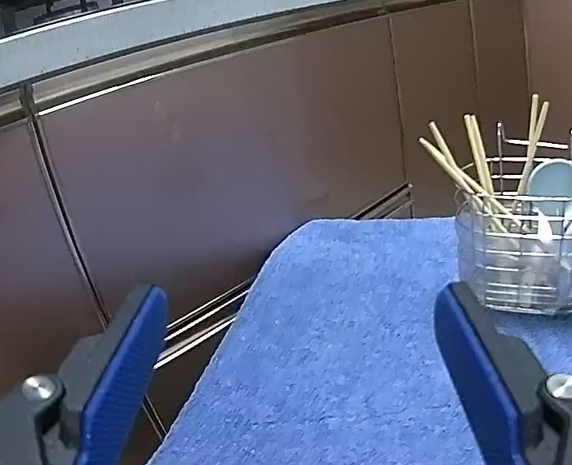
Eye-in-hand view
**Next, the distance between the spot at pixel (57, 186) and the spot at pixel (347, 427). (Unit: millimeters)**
359 mm.

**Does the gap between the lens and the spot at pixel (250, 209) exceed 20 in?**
Yep.

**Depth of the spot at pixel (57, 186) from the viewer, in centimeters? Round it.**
46 cm.

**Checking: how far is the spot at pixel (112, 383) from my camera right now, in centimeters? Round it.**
9 cm.

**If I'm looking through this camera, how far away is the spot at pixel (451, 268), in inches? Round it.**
21 in.

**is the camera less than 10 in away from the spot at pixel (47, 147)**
Nope.

